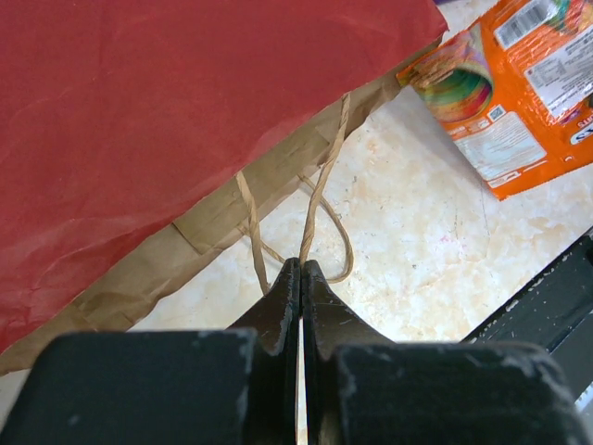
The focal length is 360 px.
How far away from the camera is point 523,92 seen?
0.289 metres

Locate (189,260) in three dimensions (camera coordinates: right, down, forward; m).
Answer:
(-0.087, 0.029, 0.283)

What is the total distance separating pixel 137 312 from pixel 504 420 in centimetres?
28.2

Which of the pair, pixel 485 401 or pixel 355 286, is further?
pixel 355 286

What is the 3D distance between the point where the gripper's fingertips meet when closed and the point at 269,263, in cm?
16.3

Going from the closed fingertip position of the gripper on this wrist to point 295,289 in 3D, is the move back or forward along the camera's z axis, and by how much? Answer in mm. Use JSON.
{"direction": "back", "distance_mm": 39}

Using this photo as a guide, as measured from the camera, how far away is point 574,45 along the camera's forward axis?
0.260 metres

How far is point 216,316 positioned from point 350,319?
0.737 ft

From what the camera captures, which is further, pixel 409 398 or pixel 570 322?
pixel 570 322

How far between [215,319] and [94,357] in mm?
269

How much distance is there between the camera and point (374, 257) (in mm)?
338

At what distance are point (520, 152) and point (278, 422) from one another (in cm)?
34.6

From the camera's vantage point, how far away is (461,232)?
0.370m

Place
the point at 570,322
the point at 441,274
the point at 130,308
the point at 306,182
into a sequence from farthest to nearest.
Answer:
the point at 570,322, the point at 441,274, the point at 306,182, the point at 130,308

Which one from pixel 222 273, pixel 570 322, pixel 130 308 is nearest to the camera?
pixel 130 308

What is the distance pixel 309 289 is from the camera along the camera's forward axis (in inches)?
4.26

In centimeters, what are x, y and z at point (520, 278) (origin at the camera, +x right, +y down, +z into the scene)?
(23.2, 5.9, 38.0)

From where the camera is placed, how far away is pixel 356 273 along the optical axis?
33.0 centimetres

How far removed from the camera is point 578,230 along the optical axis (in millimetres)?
416

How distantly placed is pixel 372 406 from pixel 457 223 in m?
0.374

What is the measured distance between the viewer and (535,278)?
38.6cm

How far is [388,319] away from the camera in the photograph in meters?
0.331

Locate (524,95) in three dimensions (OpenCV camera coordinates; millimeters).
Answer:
(181, -103, 290)

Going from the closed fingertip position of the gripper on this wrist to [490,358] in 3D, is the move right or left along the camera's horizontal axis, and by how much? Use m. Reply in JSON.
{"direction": "right", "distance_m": 0.016}

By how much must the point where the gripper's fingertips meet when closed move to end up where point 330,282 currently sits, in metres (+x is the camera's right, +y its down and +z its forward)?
(0.025, 0.033, 0.170)

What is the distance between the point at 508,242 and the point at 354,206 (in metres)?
0.181

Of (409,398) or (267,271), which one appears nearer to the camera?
(409,398)
